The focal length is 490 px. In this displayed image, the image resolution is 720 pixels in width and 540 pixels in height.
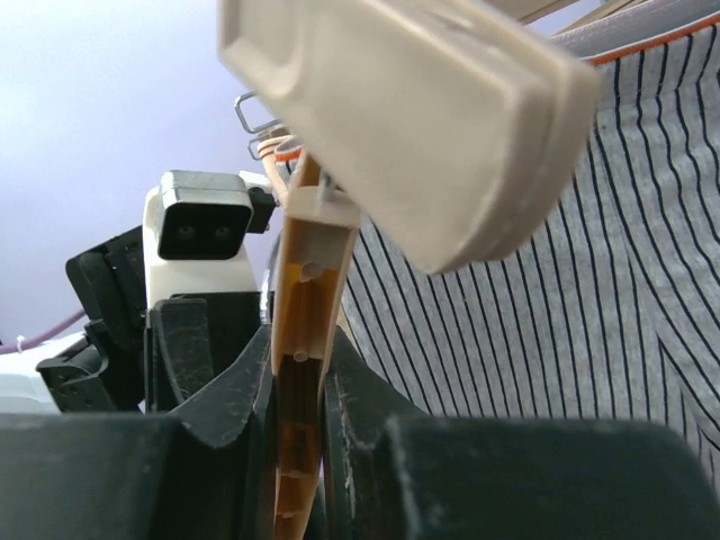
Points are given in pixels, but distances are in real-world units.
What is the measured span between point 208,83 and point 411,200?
66.1 cm

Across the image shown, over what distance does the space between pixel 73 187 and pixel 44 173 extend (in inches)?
1.74

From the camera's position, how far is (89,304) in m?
0.296

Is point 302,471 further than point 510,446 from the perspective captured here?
Yes

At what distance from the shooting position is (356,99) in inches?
2.90

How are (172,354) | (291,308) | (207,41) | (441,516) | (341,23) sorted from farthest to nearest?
(207,41), (172,354), (291,308), (341,23), (441,516)

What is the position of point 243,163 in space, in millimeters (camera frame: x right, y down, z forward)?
(-165, -150, 677)

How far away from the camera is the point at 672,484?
0.108ft

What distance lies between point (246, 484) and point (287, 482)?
0.179ft

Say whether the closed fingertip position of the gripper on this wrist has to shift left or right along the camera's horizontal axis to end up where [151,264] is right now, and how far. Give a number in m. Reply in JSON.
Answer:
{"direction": "left", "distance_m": 0.090}

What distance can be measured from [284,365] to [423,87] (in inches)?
2.60

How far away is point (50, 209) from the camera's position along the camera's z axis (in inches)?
25.99

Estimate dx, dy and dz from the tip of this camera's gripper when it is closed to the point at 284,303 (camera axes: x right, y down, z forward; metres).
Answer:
(0.003, -0.013, -0.048)

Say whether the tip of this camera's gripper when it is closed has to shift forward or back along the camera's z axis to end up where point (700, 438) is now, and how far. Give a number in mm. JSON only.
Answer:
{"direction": "forward", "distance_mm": 73}

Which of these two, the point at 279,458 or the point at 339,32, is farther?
the point at 279,458

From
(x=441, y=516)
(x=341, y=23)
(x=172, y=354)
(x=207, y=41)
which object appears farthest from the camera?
(x=207, y=41)

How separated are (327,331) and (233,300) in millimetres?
153

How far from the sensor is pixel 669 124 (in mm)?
177

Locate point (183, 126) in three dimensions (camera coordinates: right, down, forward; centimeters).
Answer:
(-24.5, -19.9, 65.5)

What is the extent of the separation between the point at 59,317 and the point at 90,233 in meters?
0.145

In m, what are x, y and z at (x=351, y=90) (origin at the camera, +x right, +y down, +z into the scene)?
(-0.001, -0.027, 0.074)

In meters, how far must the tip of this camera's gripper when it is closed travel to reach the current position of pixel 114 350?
0.217

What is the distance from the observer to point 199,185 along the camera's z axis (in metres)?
0.233

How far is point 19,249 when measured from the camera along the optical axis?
2.191 feet

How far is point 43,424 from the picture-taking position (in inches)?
1.24

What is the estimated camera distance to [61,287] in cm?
68.8
